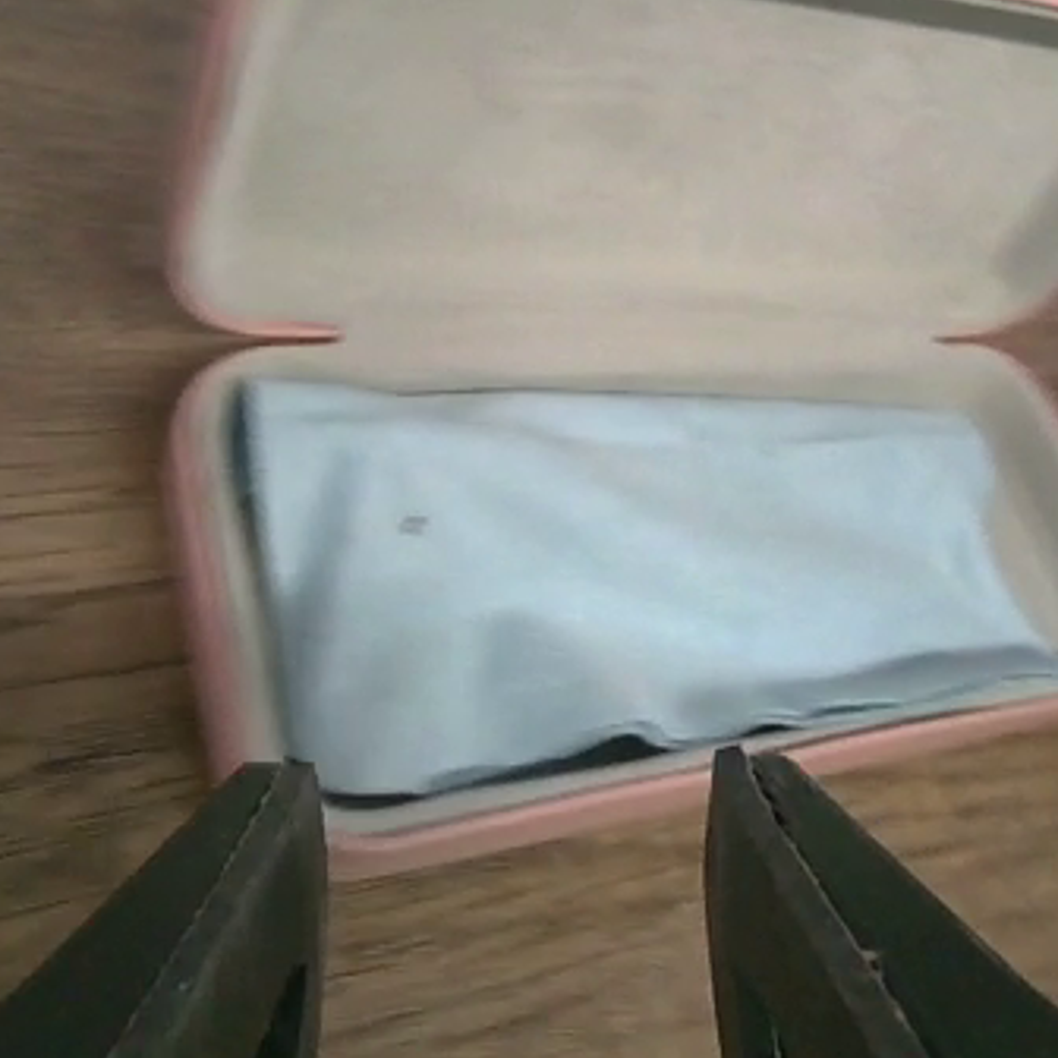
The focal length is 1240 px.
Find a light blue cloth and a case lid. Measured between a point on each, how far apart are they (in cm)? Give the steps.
Light blue cloth: pixel (521, 577), depth ≈ 17.0 cm
Case lid: pixel (514, 80), depth ≈ 16.4 cm
Offset across the image ≈ 6.7 cm
Depth offset = 17.0 - 16.4 = 0.6 cm
Distance = √(offset across the image² + depth offset²) = √(6.7² + 0.6²) = 6.7 cm
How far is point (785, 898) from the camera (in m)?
0.073
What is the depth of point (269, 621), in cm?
15.4
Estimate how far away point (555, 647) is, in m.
0.171
